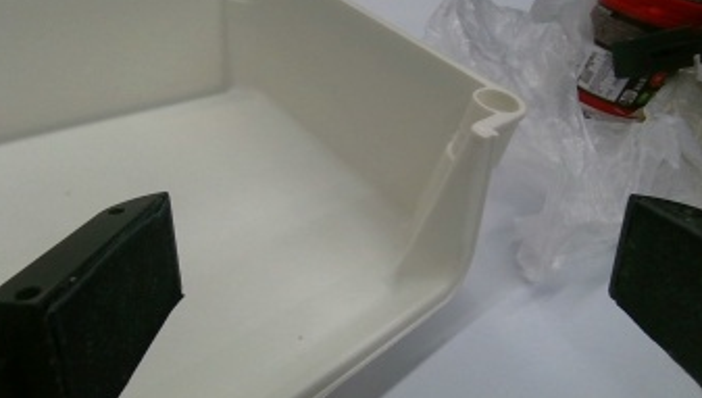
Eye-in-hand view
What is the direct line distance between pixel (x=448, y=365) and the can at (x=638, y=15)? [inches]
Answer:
It's about 9.5 inches.
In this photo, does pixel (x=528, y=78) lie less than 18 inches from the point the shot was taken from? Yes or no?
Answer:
Yes
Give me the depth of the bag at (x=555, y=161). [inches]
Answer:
Close to 7.8 inches.
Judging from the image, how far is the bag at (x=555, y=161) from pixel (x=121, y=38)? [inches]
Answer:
About 8.7 inches.
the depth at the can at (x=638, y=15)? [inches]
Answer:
Looks like 10.7 inches.
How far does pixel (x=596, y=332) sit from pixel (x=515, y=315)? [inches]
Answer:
1.4 inches
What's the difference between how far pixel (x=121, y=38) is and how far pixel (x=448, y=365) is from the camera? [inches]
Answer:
2.2 inches, approximately.
